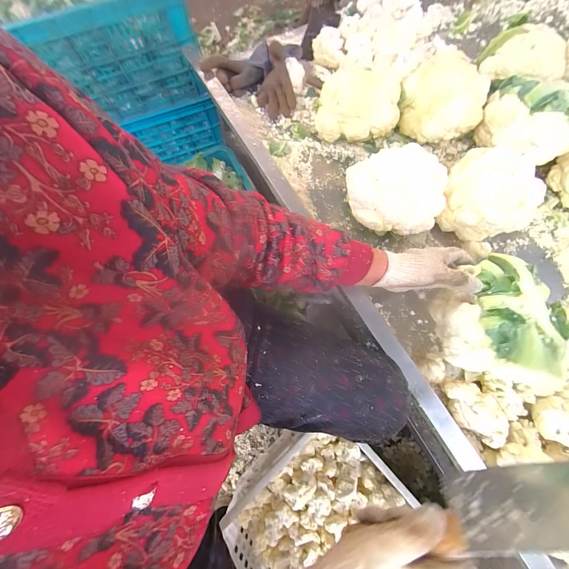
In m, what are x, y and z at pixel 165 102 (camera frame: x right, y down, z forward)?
(-0.364, -0.555, 0.838)

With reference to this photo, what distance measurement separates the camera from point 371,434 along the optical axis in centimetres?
39.3

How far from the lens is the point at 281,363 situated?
16.07 inches

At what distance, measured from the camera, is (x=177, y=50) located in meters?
0.713

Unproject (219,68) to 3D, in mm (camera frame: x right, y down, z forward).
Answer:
(-152, -506, 642)

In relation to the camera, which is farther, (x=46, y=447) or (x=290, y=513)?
(x=290, y=513)

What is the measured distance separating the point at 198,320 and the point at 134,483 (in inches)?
4.35

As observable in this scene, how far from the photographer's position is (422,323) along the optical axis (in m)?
0.528

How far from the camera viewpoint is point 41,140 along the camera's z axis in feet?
0.393

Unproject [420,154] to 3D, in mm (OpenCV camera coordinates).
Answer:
(234, -223, 470)

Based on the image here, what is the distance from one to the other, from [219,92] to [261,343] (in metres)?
0.569

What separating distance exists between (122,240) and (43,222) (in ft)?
0.103

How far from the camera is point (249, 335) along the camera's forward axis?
42.5 cm

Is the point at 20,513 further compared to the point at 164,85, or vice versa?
the point at 164,85

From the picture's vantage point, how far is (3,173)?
11.3cm

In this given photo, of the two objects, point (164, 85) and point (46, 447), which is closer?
point (46, 447)

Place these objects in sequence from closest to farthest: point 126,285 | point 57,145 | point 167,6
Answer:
1. point 57,145
2. point 126,285
3. point 167,6

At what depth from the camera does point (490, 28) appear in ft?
2.596

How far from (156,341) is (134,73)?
885mm

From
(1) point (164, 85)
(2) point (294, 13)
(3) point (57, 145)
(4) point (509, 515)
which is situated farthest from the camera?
(2) point (294, 13)

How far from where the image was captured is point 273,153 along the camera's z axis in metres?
0.615

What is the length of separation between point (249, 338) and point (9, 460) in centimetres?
30.3

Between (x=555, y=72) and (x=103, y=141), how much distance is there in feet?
2.928
